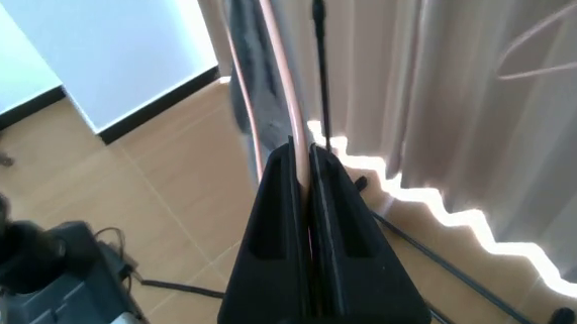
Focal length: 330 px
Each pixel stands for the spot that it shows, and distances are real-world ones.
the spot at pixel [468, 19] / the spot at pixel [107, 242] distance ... 1.483 metres
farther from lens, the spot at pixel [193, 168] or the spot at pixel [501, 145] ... the spot at pixel [193, 168]
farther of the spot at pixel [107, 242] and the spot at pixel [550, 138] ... the spot at pixel [107, 242]
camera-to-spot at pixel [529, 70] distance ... 0.702 metres
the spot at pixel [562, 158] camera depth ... 0.777 metres
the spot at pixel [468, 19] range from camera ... 0.719 metres
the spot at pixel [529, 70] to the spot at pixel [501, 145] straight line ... 0.226 metres
